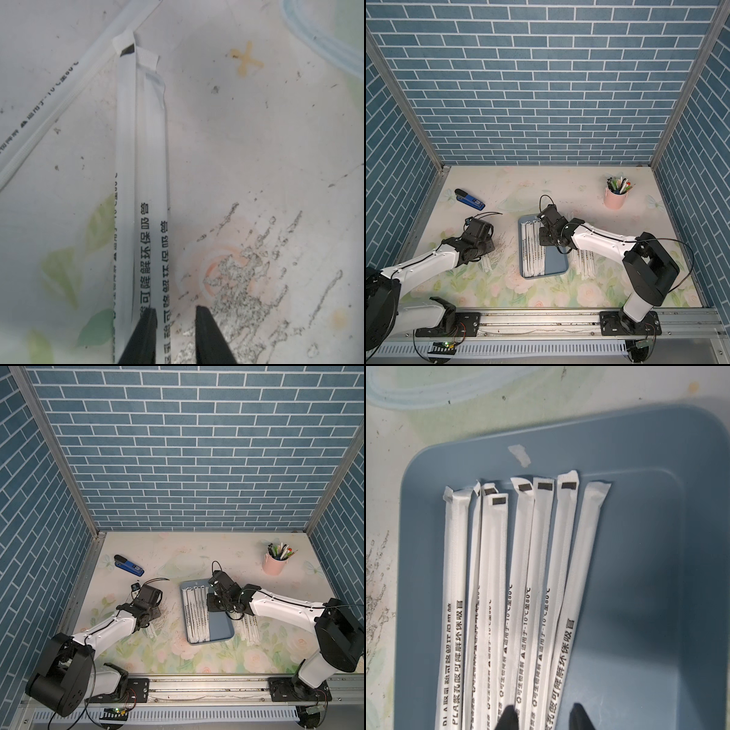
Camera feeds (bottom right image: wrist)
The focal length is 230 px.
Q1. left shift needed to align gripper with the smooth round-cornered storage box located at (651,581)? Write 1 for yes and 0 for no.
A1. 0

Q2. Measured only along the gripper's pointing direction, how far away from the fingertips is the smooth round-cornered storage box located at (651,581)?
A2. approximately 6.8 centimetres

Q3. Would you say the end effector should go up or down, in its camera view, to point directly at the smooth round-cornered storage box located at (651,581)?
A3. up

